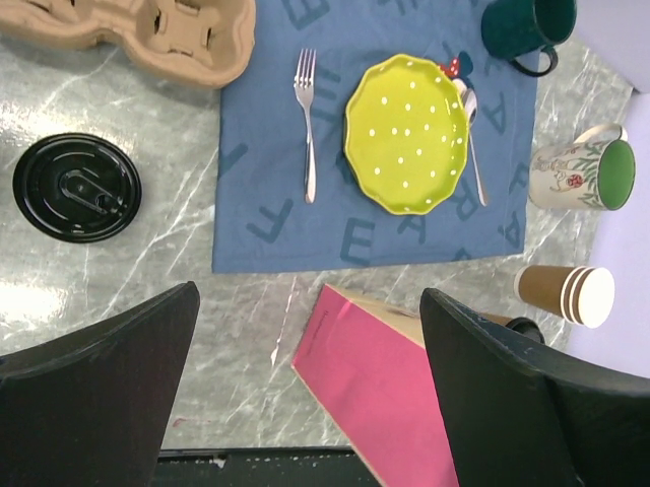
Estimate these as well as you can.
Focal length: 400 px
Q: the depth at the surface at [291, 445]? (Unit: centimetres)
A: Somewhere near 49.8 centimetres.
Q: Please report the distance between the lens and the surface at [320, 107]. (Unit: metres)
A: 0.453 metres or so.
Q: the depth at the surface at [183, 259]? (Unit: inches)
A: That's 16.1 inches.
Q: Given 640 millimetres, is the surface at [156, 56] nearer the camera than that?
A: Yes.
